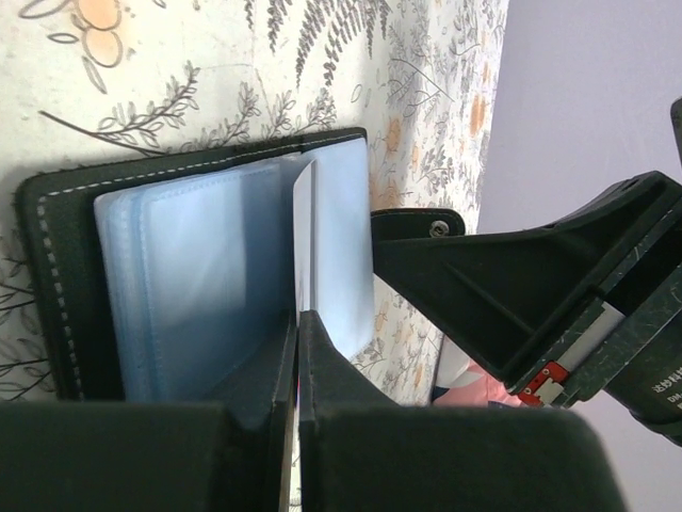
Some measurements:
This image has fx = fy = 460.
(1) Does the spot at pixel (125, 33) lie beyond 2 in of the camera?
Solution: Yes.
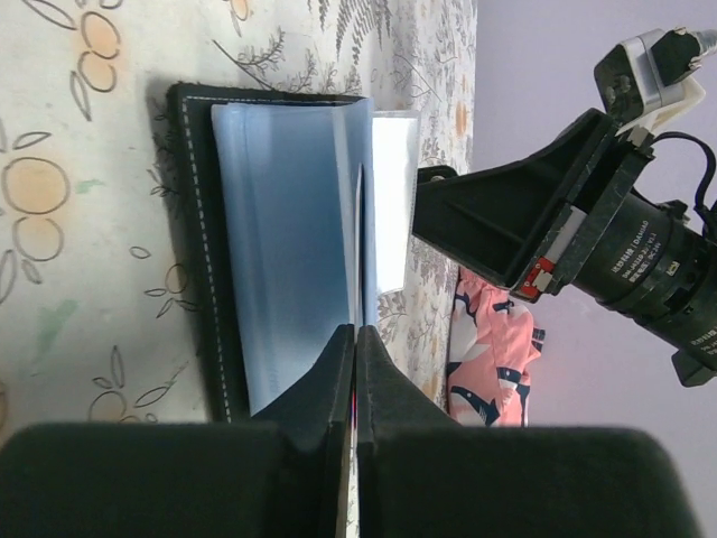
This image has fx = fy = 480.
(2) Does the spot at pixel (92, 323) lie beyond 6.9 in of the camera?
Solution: No.
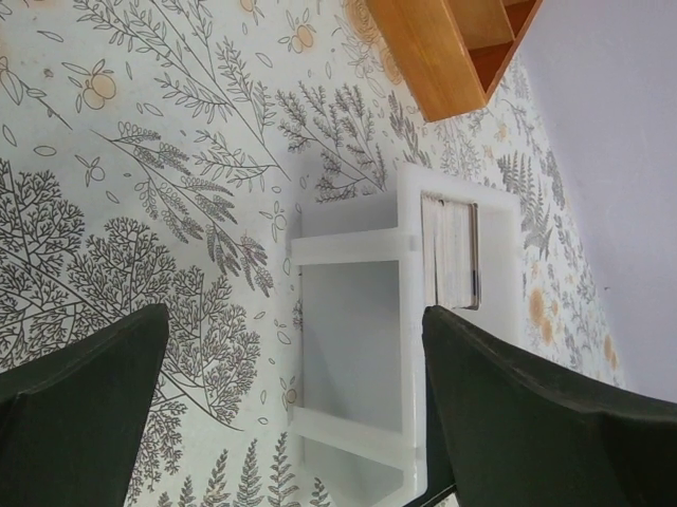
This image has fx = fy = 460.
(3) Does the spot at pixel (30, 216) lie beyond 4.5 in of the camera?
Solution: Yes.
